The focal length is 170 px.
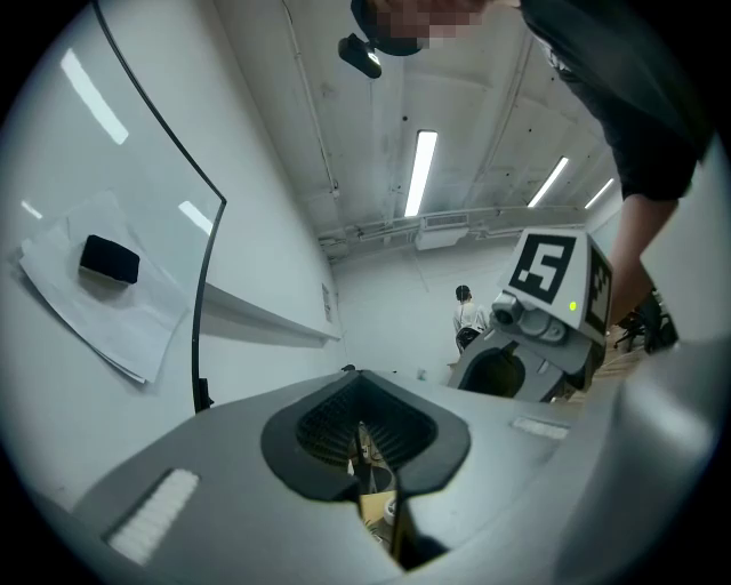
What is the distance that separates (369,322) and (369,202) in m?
2.022

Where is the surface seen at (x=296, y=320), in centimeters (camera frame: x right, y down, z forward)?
(-54.7, 22.6, 131.6)

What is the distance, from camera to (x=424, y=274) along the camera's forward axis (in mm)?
3250

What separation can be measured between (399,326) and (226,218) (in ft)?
9.291

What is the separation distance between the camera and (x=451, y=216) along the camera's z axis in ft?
8.998

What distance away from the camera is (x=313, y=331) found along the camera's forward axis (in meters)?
1.782

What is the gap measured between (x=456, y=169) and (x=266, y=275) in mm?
2785

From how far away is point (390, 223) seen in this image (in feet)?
9.289

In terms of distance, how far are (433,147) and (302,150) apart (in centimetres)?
137.0

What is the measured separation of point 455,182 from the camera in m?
2.235

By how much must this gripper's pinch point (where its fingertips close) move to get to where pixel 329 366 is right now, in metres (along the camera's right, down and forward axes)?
(-0.478, 0.934, 2.059)

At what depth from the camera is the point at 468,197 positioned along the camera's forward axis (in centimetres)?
252.2

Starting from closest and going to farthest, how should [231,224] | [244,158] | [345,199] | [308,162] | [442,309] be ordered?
[231,224]
[244,158]
[308,162]
[345,199]
[442,309]

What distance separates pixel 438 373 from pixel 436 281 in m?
1.684

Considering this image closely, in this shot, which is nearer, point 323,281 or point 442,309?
point 323,281

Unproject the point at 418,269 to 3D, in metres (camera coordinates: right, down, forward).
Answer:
(1.060, -0.459, 3.296)

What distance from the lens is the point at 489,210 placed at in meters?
2.737

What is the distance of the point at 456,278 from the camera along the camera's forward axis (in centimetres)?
317.2

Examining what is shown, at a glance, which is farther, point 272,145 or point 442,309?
point 442,309

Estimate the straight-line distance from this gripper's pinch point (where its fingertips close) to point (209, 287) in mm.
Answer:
765

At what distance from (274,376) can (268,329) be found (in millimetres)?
336

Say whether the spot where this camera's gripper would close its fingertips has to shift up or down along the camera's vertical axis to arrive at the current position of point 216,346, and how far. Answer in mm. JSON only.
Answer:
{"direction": "down", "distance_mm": 204}

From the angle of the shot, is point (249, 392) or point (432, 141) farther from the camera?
point (432, 141)

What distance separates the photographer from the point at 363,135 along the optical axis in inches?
61.32

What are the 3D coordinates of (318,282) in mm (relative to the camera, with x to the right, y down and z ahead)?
(-610, -124, 2201)

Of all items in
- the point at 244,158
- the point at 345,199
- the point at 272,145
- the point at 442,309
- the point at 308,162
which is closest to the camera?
the point at 244,158

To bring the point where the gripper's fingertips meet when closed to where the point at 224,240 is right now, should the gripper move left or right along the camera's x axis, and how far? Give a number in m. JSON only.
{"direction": "left", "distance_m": 0.652}
